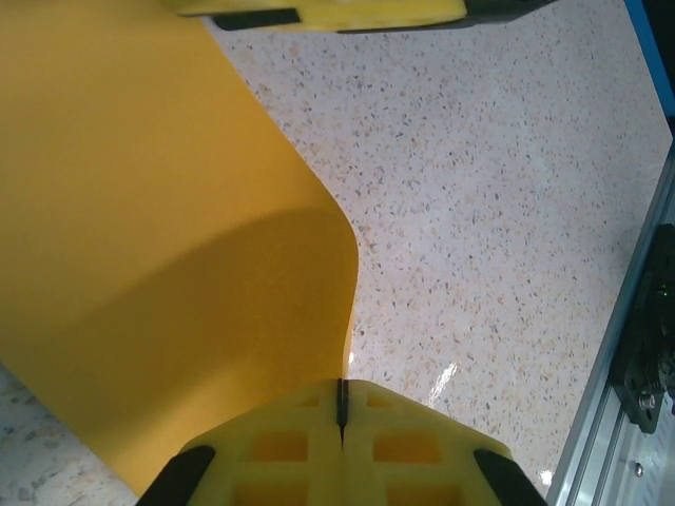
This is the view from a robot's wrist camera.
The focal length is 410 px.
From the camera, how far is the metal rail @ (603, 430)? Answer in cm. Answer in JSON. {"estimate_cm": 29.5}
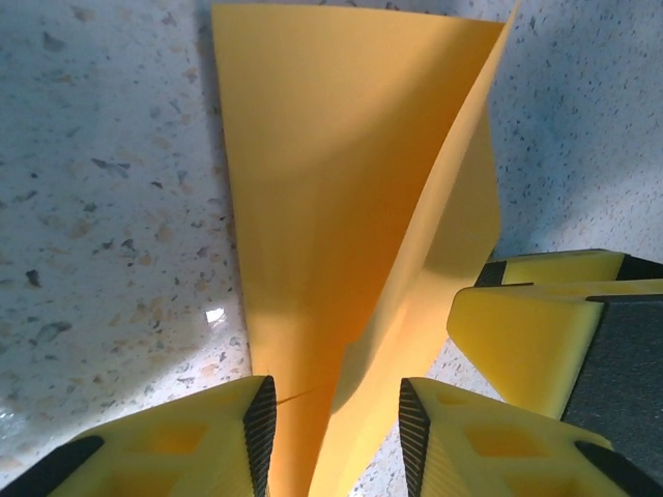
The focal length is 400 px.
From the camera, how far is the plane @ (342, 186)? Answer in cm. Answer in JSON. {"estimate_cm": 11.5}
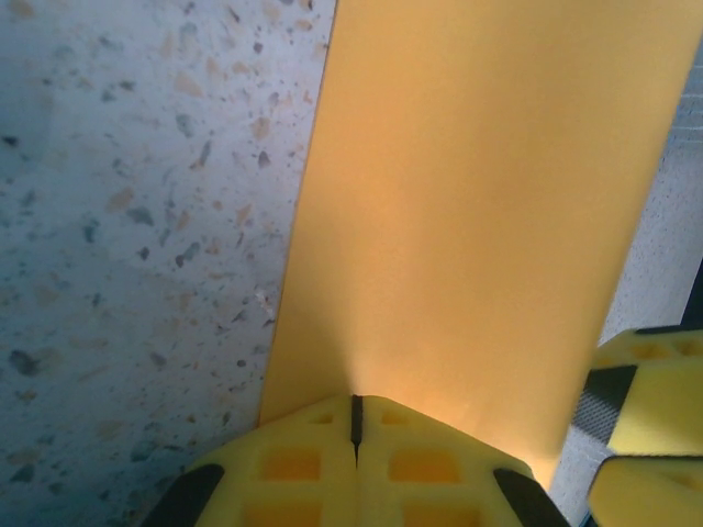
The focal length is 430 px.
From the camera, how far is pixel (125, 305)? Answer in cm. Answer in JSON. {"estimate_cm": 5.5}
